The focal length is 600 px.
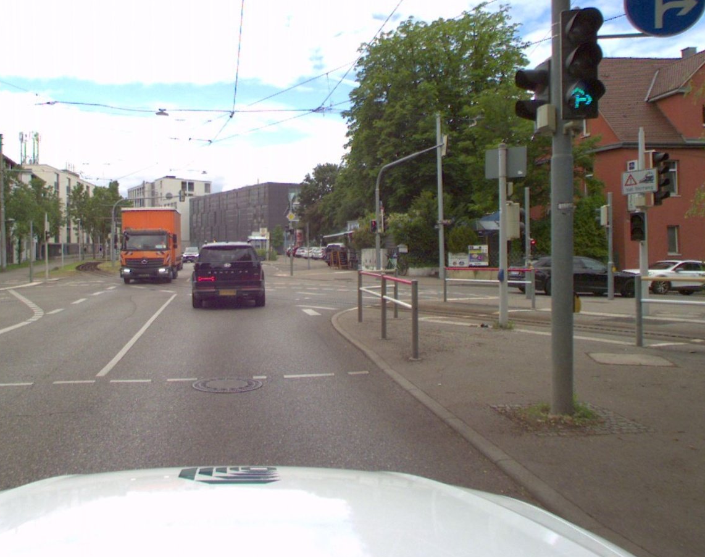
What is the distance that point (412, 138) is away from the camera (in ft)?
131

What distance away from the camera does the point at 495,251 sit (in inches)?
1292

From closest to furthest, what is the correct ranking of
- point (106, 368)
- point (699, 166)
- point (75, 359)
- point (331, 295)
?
1. point (106, 368)
2. point (75, 359)
3. point (331, 295)
4. point (699, 166)

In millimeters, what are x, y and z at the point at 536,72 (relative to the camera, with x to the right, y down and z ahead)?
(1497, -1755, 5509)

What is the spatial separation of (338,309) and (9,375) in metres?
8.55

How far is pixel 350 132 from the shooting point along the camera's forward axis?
45015 millimetres

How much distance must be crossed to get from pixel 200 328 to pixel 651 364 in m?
6.83

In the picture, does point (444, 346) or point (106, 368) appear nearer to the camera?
point (106, 368)

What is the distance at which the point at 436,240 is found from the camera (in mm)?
34802

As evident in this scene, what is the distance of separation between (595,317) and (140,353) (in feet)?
31.2

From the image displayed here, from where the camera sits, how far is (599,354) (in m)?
8.27

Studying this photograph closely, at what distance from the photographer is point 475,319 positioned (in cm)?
1252

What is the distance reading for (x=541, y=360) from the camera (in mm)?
7728

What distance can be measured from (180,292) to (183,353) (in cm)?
1285

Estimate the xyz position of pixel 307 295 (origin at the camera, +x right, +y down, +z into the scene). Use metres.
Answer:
(-1.60, 0.55, 19.27)

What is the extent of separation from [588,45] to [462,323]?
667cm

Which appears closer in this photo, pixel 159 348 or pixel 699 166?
pixel 159 348

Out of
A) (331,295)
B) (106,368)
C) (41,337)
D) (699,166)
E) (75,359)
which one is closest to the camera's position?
(106,368)

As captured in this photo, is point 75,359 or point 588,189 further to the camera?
point 588,189

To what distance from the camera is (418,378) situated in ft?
22.1

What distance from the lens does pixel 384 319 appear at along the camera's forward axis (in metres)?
11.6

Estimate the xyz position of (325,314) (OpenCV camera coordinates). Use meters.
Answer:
(-0.69, 0.75, 12.88)

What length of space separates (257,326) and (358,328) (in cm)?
207
